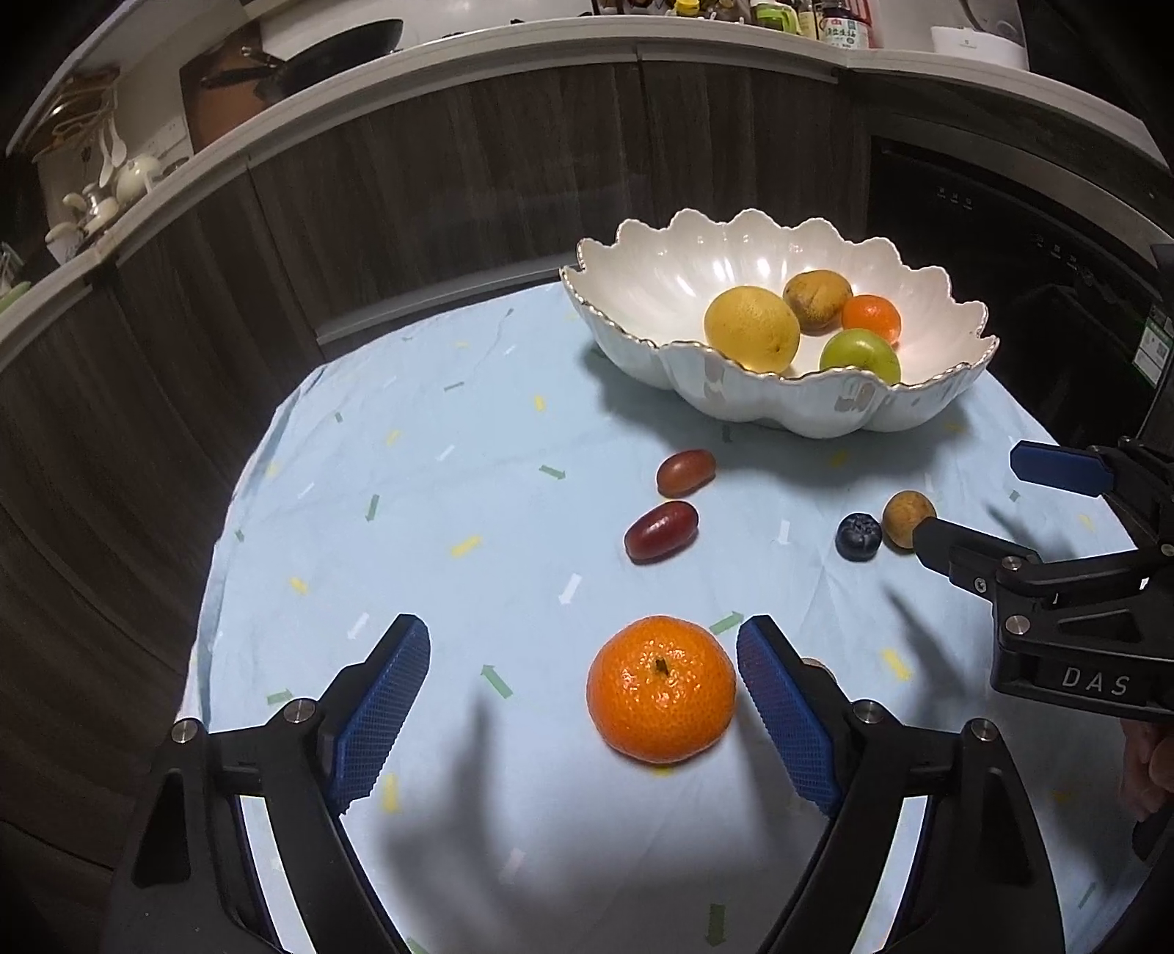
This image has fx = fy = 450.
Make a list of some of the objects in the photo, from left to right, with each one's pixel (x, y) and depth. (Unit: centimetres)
- white scalloped bowl: [644, 296], 31.6 cm
- small orange fruit: [661, 690], 11.7 cm
- yellow lemon: [753, 326], 21.5 cm
- brownish yellow fruit: [817, 298], 26.8 cm
- blueberry: [858, 536], 16.7 cm
- small orange fruit: [874, 313], 24.2 cm

